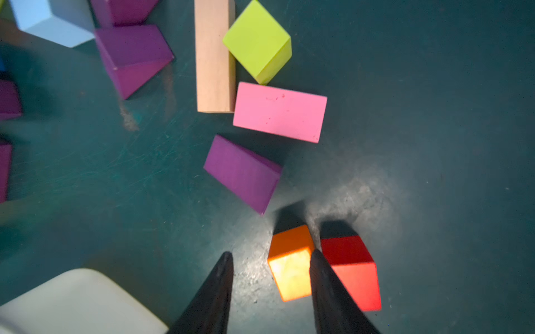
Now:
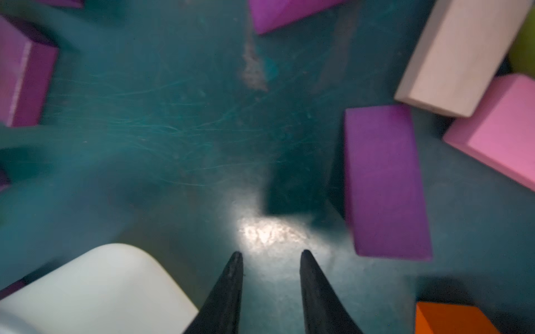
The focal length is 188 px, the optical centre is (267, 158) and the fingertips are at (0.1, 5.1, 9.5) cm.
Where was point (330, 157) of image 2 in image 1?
[187, 156]
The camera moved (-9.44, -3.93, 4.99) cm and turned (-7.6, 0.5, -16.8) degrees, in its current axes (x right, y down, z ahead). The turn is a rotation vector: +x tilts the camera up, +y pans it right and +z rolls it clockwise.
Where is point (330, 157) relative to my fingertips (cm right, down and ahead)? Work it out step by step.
In image 1: (187, 156)
Lens distortion: small
Corrected for the turn = (187, 156) rotated by (7.6, -0.5, 16.8) degrees = (191, 107)
Disparity in x = 191 - 330 = -139 px
Pixels from centre = 191 - 267 = -76 px
Depth = (focal length * move right - pixels from centre * move ahead) / disparity = (188 * (-9.44) - (-76) * 4.99) / (-139) = (-1774.72 - (-379.24)) / (-139) = -1395.48 / (-139) = 10.0 cm
Right of the camera = (x - centre x) * depth / focal length = (330 - 267) * 10.0 / 188 = 3.4 cm
Down from the camera = (y - centre y) * depth / focal length = (157 - 158) * 10.0 / 188 = -0.1 cm
From the fingertips = (right, down, depth) - fingertips = (3.4, -0.1, 10.0) - (0.1, 5.1, 9.5) = (3.3, -5.2, 0.5) cm
Between the fingers? no
